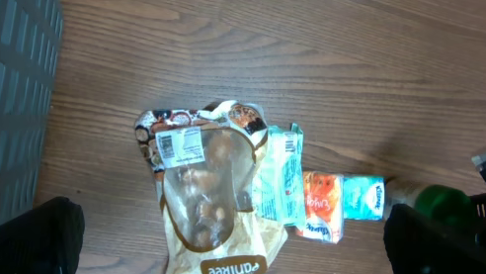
### Hey, is the hand aimed at the white barcode label @ <178, 142> to within about 0.05 meters? Return a boolean.
False

### How far would my fingertips travel in a straight line to get to the teal packet @ <363, 188> (m)? Digits only.
0.354

### How much reach is still needed along the approach axis to get level with the white barcode label @ <178, 142> (m)? Digits only.
0.215

